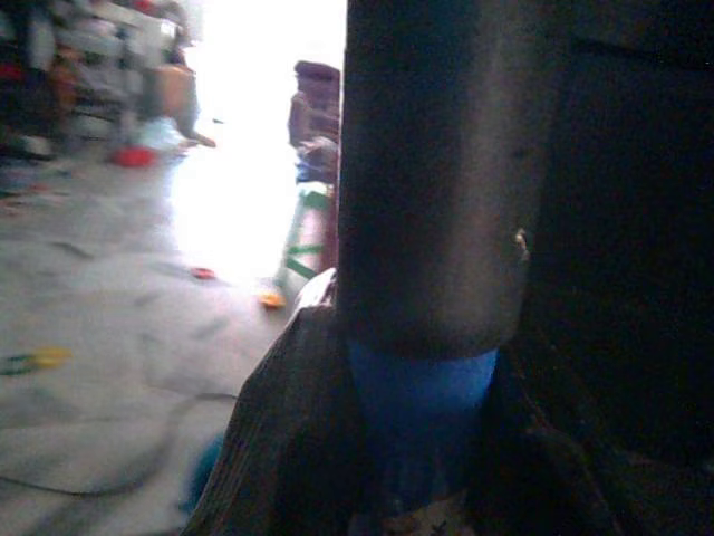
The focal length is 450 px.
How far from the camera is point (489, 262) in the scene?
0.187ft

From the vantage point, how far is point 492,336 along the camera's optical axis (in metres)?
0.061

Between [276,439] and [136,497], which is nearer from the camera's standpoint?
[276,439]

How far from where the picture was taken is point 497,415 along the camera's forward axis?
6.6 cm

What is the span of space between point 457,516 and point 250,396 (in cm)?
3.7

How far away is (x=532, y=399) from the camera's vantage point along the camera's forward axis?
6.3 cm

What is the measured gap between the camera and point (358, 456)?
66 mm

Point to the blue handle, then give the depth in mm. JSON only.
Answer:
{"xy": [420, 413], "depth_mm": 64}

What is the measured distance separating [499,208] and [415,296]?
0.049 feet

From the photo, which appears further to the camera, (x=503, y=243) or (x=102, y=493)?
(x=102, y=493)

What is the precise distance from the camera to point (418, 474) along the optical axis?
0.067 m

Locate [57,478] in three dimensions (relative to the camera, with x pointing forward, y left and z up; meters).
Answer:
(0.922, 0.604, -0.435)

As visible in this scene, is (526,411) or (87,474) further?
(87,474)

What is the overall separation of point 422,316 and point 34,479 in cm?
115.5

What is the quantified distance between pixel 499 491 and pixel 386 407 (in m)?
0.021

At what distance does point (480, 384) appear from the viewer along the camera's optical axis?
64mm

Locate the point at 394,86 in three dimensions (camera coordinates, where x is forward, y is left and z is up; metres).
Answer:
(0.054, -0.004, 0.021)

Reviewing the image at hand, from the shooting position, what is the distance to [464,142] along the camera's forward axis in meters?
0.054
